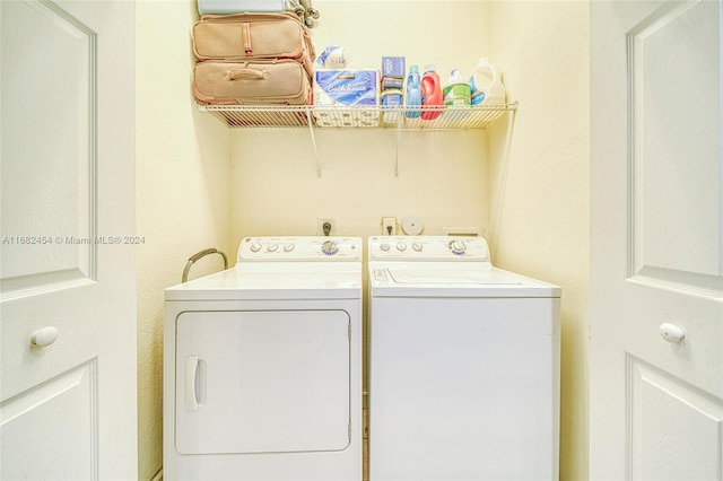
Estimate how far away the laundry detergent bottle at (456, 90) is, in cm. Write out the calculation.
Opposite edges: (456, 69), (455, 106)
Physical size ≈ 18.3 cm
Size in the image = √((456 - 455)² + (106 - 69)²) = 37 px
Focal length ≈ 310 px
Distance = focal length · physical size / size in the image = 310 · 18.3 / 37 = 153.3 cm
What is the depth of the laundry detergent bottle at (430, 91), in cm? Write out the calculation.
Opposite edges: (432, 69), (432, 120)
Physical size ≈ 25.7 cm
Size in the image = 120 - 69 = 51 px
Distance = focal length · physical size / size in the image = 310 · 25.7 / 51 = 156.2 cm
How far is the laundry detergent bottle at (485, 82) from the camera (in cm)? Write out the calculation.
Opposite edges: (485, 58), (485, 106)
Physical size ≈ 23.9 cm
Size in the image = 106 - 58 = 48 px
Distance = focal length · physical size / size in the image = 310 · 23.9 / 48 = 154.4 cm
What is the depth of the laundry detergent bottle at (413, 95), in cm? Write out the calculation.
Opposite edges: (413, 65), (413, 119)
Physical size ≈ 26.8 cm
Size in the image = 119 - 65 = 54 px
Distance = focal length · physical size / size in the image = 310 · 26.8 / 54 = 153.9 cm
